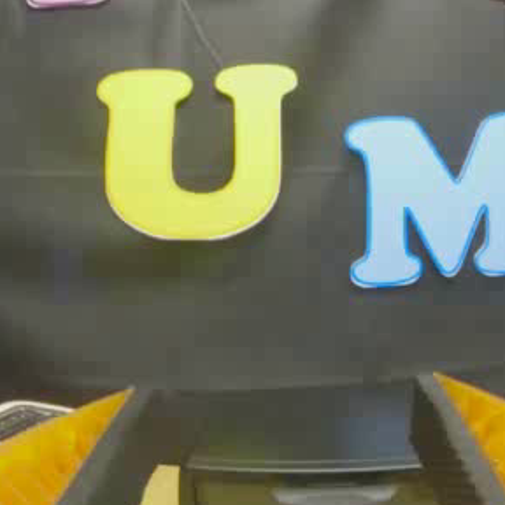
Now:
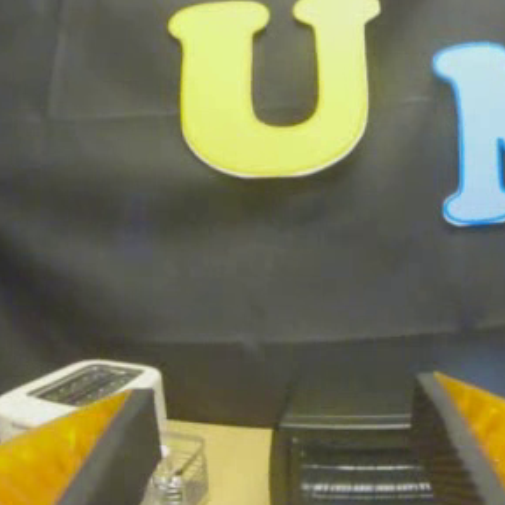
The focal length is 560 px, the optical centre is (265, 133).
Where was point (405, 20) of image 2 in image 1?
[322, 92]
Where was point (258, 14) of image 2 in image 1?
[182, 84]
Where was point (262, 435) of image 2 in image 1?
[173, 476]
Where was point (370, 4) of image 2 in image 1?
[289, 77]
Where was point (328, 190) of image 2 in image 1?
[243, 252]
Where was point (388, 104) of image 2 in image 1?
[300, 173]
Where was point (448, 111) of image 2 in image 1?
[357, 181]
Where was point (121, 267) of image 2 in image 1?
[47, 317]
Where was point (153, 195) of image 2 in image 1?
[78, 250]
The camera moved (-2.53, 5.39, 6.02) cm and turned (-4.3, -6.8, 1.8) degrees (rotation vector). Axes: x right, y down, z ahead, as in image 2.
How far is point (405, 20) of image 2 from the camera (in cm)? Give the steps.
Match in image 1: (322, 92)
Lens distortion: too large to triangulate
Estimated depth ≈ 91.1 cm
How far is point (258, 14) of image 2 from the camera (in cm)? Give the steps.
Match in image 1: (182, 84)
Lens distortion: too large to triangulate
Estimated depth ≈ 94.3 cm
